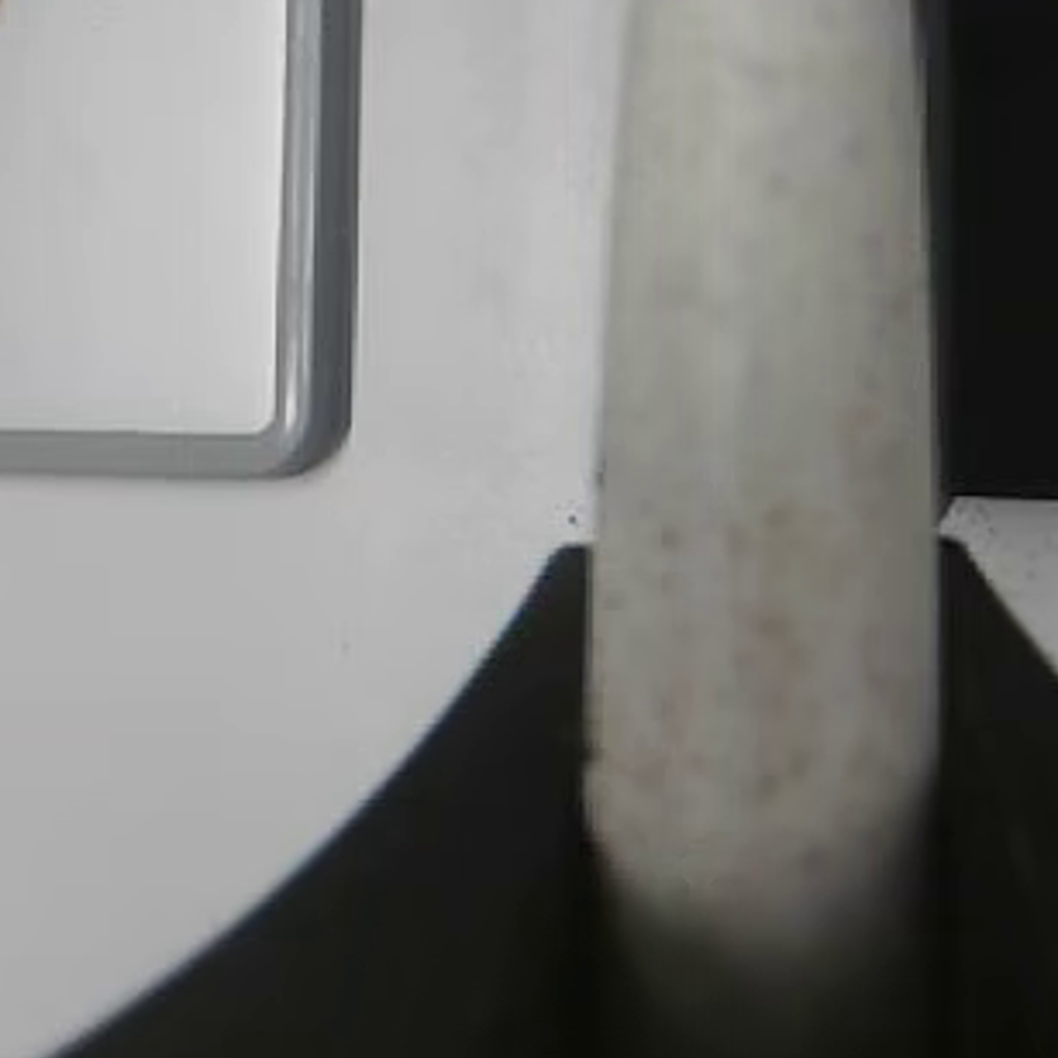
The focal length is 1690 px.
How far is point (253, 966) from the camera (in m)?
0.071
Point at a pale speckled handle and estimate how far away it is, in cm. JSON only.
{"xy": [759, 680], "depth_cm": 8.2}
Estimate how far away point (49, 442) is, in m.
0.314
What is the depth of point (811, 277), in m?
0.084
